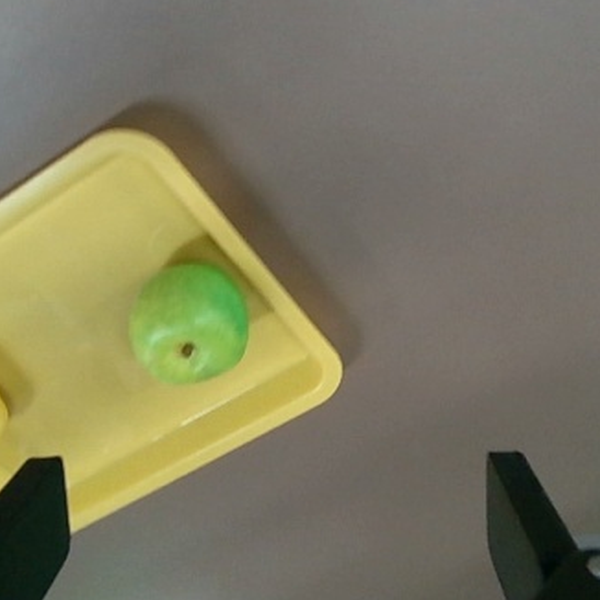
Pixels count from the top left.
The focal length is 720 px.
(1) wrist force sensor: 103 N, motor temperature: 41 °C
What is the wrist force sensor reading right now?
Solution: The wrist force sensor reads 103 N.
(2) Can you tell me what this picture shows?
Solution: A green, apple-like fruit sits in a yellow tray on a plain greyish surface, with dark gripper fingers at the lower edges of the view.
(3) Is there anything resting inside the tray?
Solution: Yes, a green apple-like fruit is resting in it.
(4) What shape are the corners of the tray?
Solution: The tray's corners are rounded.
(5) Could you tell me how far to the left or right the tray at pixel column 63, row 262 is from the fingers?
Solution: left 0.172 m
